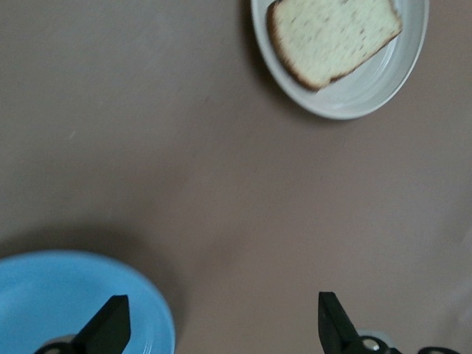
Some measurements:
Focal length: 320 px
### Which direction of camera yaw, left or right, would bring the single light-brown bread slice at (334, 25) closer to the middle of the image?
Right

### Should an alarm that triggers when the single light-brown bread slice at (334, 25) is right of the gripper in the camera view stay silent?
No

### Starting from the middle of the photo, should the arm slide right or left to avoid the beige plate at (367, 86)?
Left

